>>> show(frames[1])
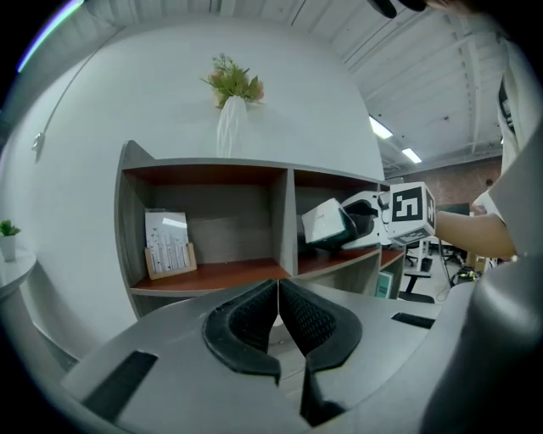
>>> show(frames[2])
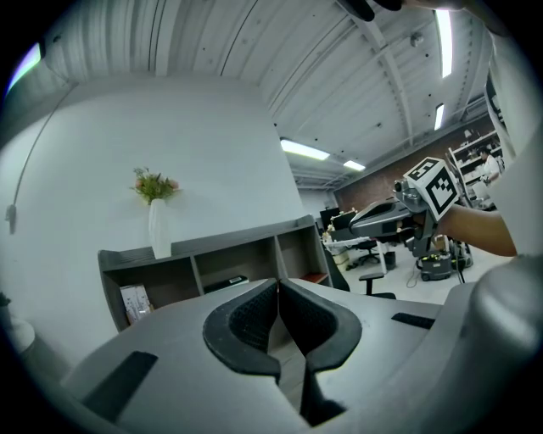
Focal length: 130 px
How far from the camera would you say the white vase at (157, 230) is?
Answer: 34.7cm
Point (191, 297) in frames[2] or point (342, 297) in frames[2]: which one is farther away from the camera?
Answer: Point (191, 297) in frames[2]
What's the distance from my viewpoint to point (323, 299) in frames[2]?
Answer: 6.8cm
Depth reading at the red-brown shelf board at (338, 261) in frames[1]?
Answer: 28.5cm
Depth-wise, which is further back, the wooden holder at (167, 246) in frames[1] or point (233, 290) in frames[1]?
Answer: The wooden holder at (167, 246) in frames[1]
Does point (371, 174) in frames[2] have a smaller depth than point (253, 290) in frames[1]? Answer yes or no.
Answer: No
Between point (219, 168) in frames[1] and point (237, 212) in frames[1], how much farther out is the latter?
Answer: 11.7cm
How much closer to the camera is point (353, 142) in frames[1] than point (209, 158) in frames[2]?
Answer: 10.8cm
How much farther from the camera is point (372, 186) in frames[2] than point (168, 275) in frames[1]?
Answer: 386.3cm
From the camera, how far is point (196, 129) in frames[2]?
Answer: 59.1cm
